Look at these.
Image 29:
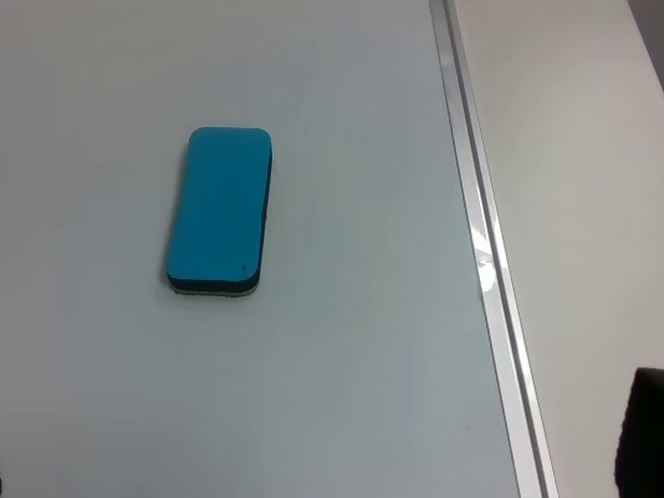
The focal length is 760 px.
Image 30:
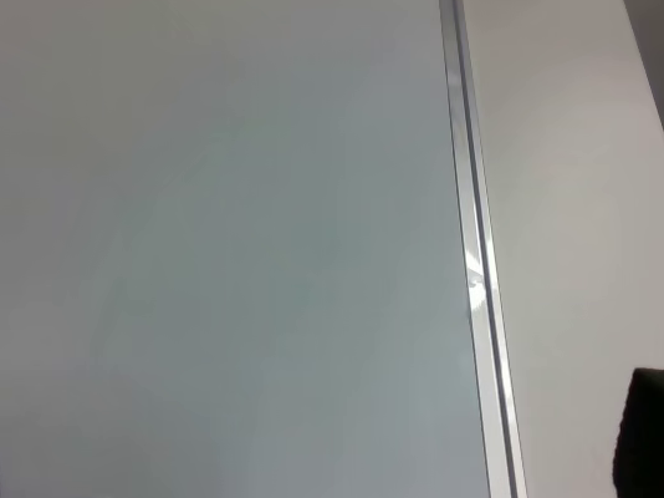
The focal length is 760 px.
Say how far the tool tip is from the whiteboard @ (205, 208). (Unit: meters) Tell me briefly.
Close to 0.343 meters.
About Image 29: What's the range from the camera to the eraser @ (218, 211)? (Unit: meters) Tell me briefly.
I'd estimate 0.428 meters.
